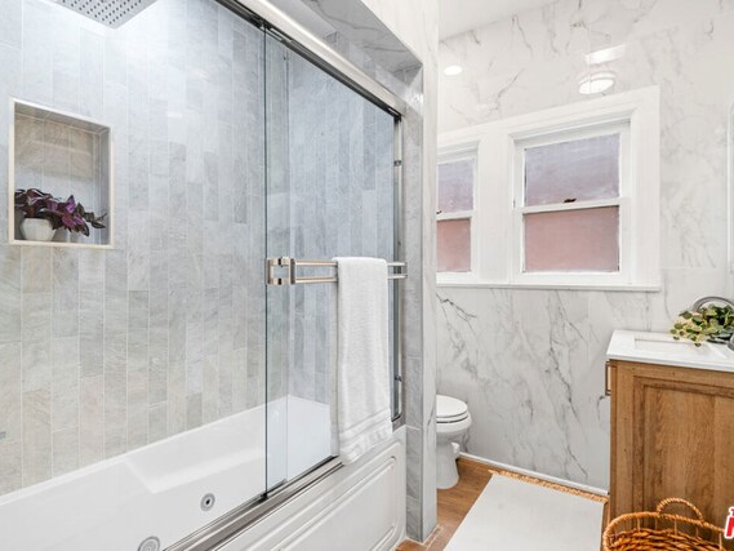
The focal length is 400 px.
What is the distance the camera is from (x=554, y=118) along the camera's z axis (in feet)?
7.44

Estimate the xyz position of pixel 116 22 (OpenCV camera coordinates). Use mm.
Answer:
(-999, -1010, 1618)

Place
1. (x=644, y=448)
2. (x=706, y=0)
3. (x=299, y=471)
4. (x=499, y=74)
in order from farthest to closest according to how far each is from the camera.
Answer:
(x=499, y=74) → (x=706, y=0) → (x=644, y=448) → (x=299, y=471)

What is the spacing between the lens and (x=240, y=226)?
84.3 inches

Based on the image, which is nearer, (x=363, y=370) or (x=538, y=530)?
(x=363, y=370)

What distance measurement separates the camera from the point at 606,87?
2141 millimetres

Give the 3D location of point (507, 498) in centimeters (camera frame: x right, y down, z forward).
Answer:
(75, 118, 211)

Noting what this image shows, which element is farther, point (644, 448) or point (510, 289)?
point (510, 289)

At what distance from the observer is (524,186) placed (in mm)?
2486

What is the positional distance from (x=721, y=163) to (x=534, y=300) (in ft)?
3.54

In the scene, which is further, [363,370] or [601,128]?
[601,128]

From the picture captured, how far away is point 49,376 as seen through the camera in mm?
1566

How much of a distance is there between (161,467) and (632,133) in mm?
2843

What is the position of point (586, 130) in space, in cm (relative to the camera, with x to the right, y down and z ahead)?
(126, -83, 227)

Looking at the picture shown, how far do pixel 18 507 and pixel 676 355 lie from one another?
2504 millimetres

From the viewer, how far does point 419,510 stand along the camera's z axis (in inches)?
69.9

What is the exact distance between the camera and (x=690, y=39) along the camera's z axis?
1942 millimetres

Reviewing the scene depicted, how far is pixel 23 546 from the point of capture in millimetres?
1417

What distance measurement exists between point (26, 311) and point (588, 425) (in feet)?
8.76

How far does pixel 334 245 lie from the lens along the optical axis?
1.58m

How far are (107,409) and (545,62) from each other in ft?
9.36

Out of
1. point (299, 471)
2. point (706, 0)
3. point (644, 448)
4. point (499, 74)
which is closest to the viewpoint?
point (299, 471)

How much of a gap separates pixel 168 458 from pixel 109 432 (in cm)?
29
